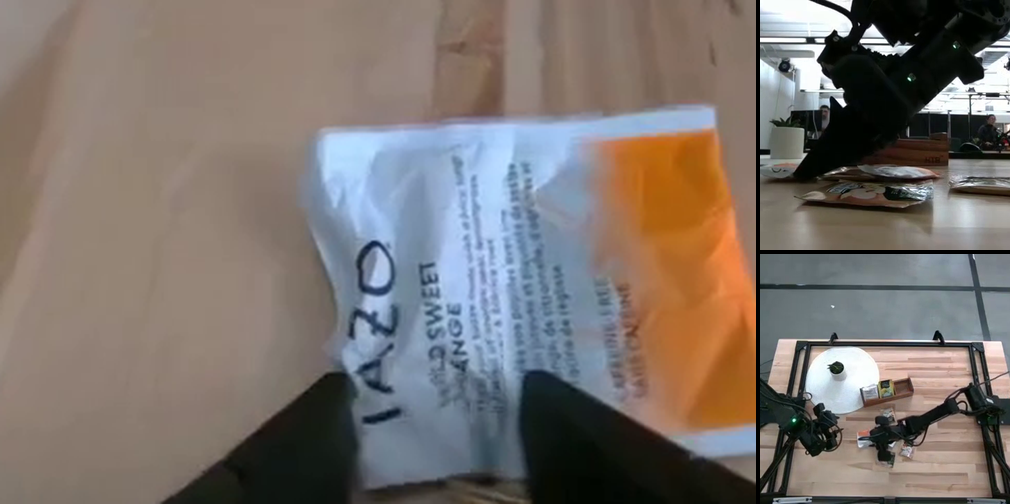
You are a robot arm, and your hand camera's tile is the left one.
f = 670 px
the orange-and-white tea sachet at x=537, y=304 lateral offset from jaws: right: 1.1 cm
Cam view up-or-down from the gripper's centerline for the orange-and-white tea sachet at x=537, y=304: up
the orange-and-white tea sachet at x=537, y=304 depth: 9.2 cm
